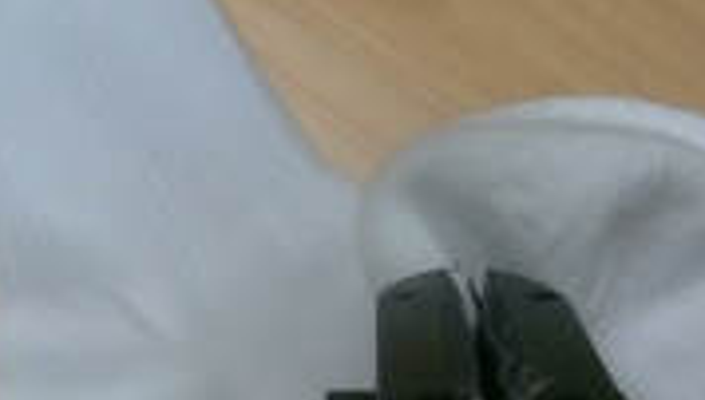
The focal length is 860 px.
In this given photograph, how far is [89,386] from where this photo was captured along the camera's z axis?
0.538 feet

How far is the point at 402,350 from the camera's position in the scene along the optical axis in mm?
87

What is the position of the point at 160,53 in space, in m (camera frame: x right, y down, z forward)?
(-0.043, -0.032, 0.200)

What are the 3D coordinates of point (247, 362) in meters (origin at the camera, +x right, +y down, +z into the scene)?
(-0.021, 0.032, 0.168)

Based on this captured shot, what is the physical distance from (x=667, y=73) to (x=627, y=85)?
0.01m

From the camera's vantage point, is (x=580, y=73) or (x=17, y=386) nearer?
(x=17, y=386)

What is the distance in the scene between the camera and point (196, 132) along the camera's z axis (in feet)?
0.63

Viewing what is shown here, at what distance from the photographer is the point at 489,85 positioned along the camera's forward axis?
0.20m

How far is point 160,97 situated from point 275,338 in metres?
0.06

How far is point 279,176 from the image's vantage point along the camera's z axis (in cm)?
18.8

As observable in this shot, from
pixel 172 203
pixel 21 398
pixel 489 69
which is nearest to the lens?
pixel 21 398

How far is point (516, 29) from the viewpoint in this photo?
0.21 meters

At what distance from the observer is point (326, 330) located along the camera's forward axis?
0.17 meters

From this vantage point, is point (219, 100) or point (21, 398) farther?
point (219, 100)

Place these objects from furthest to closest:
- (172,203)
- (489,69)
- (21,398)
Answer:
(489,69), (172,203), (21,398)

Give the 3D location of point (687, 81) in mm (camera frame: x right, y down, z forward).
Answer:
(80, -28, 207)

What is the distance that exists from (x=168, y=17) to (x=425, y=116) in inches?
2.48

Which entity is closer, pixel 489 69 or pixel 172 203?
pixel 172 203

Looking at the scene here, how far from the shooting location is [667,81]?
0.677 ft

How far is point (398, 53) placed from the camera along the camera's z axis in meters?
0.20

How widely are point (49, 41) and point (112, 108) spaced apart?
0.074 feet

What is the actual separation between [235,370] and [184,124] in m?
0.06

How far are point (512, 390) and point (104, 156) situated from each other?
12.8 cm
